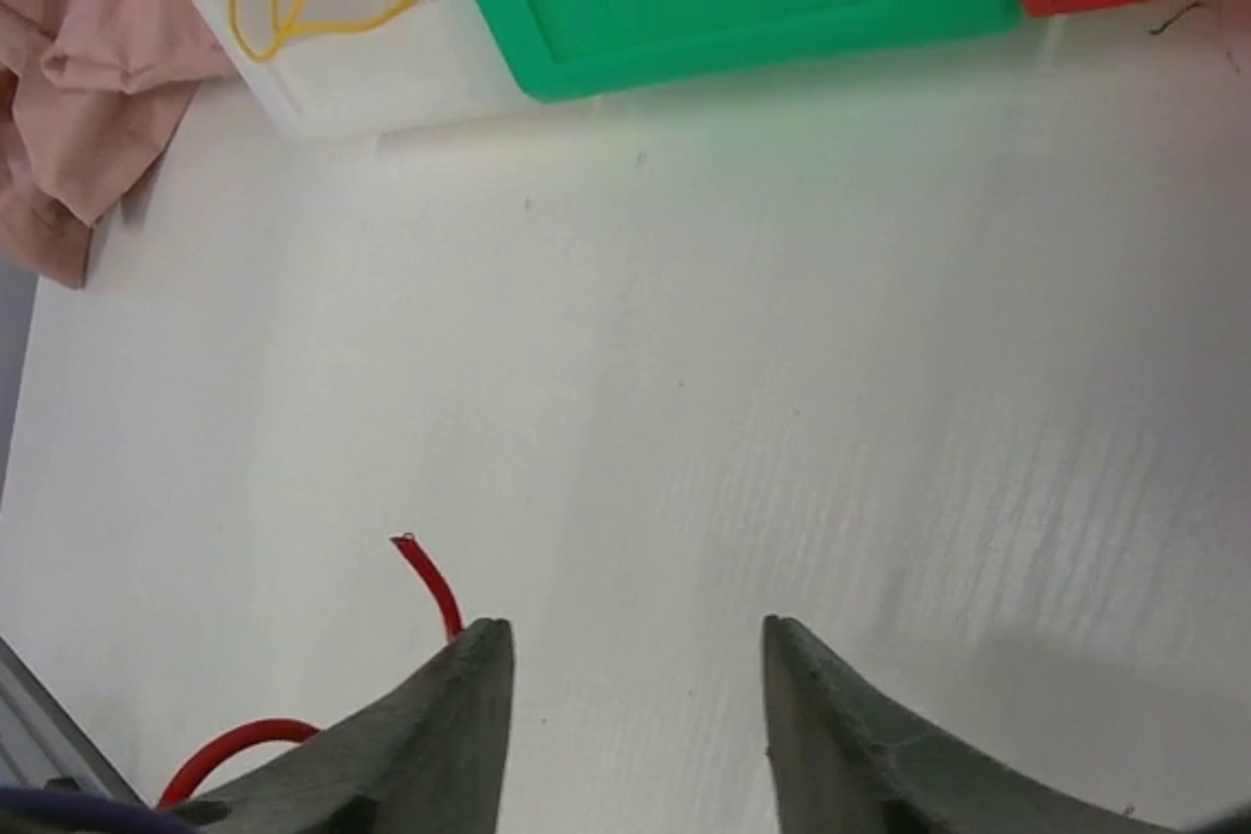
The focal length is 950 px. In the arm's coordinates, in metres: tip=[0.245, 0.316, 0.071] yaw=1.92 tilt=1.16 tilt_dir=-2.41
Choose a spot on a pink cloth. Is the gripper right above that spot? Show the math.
Pink cloth: pixel (86, 70)
Spot straight below the gripper: (834, 637)
Gap right in the image: about -0.343 m
Gap up in the image: about 0.251 m
Image right, in the arm's axes = (cos(yaw), sin(yaw)) = (cos(1.92), sin(1.92)) = (-0.342, 0.940)
Image up, in the arm's axes = (-sin(yaw), cos(yaw)) = (-0.940, -0.342)
Move = gap right * image right + gap up * image up = -0.343 * (-0.342, 0.940) + 0.251 * (-0.940, -0.342) = (-0.119, -0.408) m
Target = tip + move = (0.245, 0.316) + (-0.119, -0.408) = (0.126, -0.092) m
Length of the move = sqrt((-0.119)^2 + (-0.408)^2) = 0.425 m
Lined up (within 0.02 m)? 0.425 >= 0.02, so no
